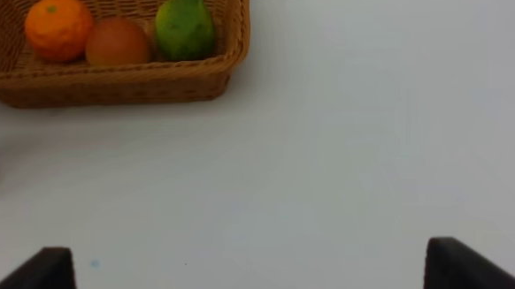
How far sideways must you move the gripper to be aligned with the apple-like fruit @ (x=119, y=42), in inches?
left by 4.5 inches

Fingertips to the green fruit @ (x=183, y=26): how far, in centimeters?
43.5 centimeters

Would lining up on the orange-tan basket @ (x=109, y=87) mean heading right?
no

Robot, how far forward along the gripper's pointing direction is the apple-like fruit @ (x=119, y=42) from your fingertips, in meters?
0.430 meters

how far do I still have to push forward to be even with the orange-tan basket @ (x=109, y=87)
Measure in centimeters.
39.9 centimeters

